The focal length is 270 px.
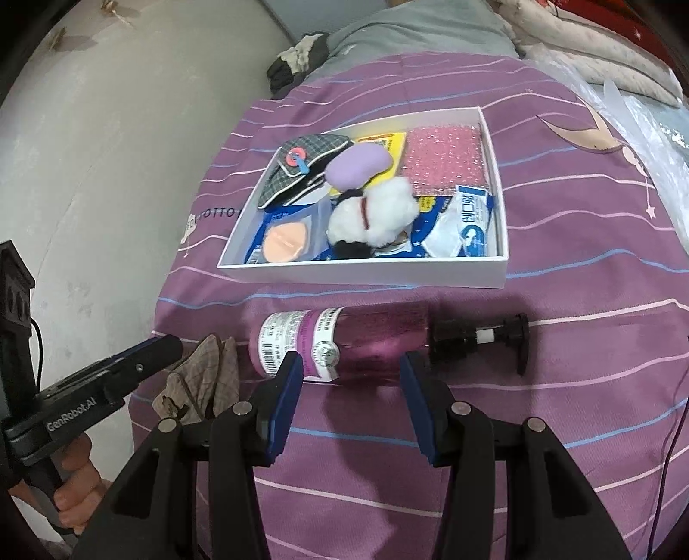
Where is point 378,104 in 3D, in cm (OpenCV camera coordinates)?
(3.7, -23.9, 28.1)

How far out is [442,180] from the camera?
0.683 feet

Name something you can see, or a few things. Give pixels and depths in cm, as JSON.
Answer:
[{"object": "plush toy", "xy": [372, 213], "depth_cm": 18.8}, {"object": "bottle", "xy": [345, 345], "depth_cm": 15.4}]

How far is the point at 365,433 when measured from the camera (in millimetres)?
155

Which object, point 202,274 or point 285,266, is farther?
point 202,274

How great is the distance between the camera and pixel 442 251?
7.25 inches

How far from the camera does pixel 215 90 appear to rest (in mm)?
488

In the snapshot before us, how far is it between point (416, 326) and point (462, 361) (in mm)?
49

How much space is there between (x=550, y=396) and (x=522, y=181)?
0.585 feet

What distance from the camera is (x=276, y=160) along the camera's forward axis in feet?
1.013

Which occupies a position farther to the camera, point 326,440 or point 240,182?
point 240,182

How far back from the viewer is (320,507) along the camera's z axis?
0.130 m

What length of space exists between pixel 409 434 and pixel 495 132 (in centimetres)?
29.1

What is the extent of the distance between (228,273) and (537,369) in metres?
0.287

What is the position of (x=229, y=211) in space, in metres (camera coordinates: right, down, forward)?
(-0.153, -0.098, 0.300)

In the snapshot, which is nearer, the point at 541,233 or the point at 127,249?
the point at 541,233

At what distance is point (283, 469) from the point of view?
0.155 metres

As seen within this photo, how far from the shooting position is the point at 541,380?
0.421 ft
